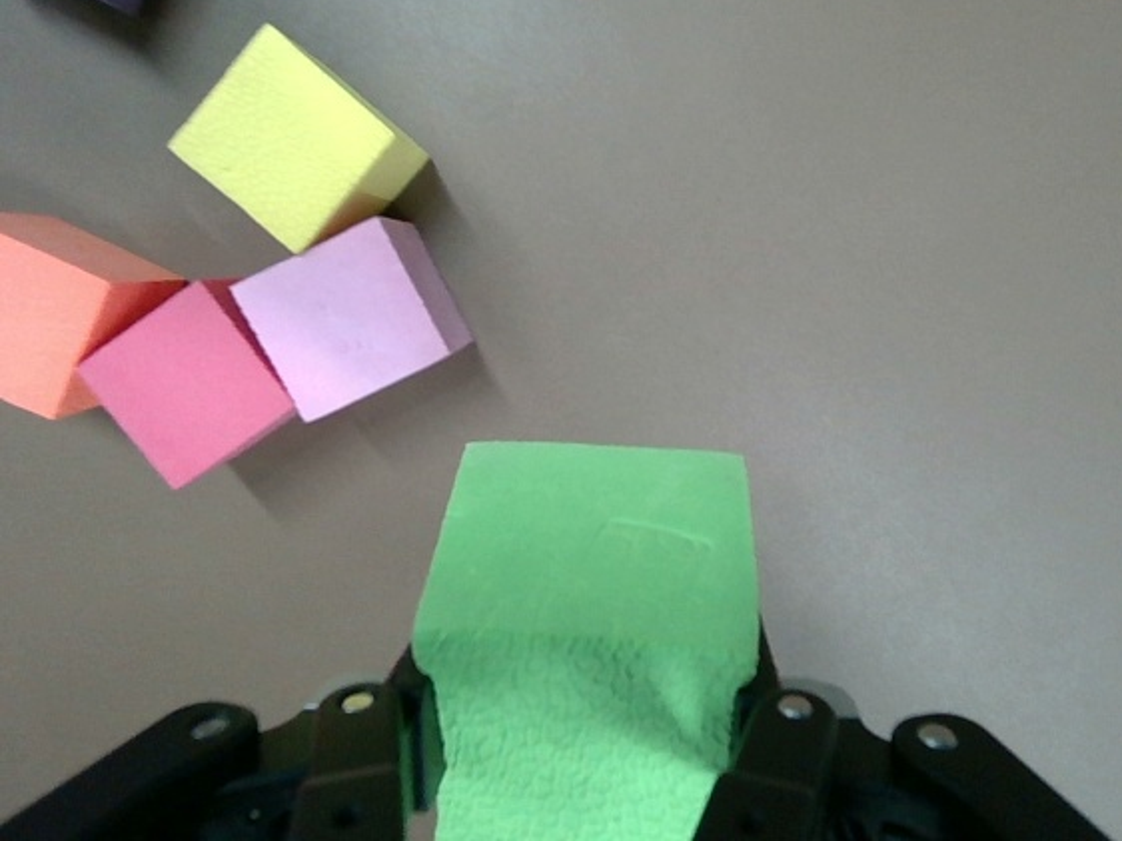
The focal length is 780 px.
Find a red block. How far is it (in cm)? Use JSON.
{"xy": [188, 382], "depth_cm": 29.6}
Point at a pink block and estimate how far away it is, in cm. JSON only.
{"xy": [354, 316], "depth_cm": 29.7}
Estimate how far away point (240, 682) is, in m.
0.374
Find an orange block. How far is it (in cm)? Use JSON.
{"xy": [52, 312], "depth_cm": 29.0}
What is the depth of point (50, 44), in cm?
33.2
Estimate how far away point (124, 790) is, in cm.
9.4
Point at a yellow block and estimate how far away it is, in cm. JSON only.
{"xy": [296, 138], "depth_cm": 28.4}
